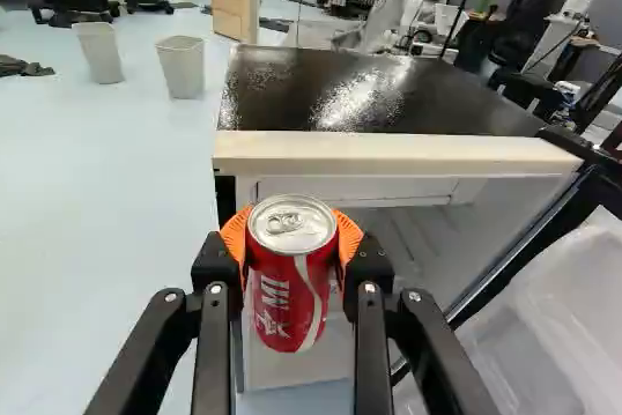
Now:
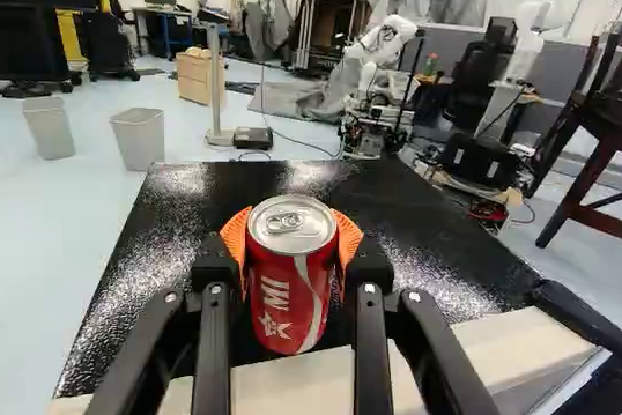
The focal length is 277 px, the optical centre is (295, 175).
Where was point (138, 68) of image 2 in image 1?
[171, 1]
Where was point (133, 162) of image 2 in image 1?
[177, 90]
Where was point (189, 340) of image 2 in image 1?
on the gripper
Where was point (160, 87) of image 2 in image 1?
[194, 21]
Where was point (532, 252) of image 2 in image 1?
hidden
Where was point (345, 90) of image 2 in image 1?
[385, 27]
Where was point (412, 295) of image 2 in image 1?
on the gripper
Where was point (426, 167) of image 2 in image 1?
hidden
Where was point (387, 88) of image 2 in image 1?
[432, 24]
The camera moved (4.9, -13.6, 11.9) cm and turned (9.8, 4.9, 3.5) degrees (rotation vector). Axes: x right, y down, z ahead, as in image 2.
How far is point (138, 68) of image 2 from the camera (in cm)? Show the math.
Same point in image 1: (171, 1)
Lens distortion: small
Corrected for the turn = (171, 1) rotated by (-9.8, -4.9, -3.5) degrees = (145, 63)
Parallax in x = 145 - 138 = 7 px, too small to triangulate
Depth by eye ~ 498.5 cm
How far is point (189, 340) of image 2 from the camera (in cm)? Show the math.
Same point in image 1: it moves with the camera, so can't triangulate
Depth by eye ~ 11.7 cm
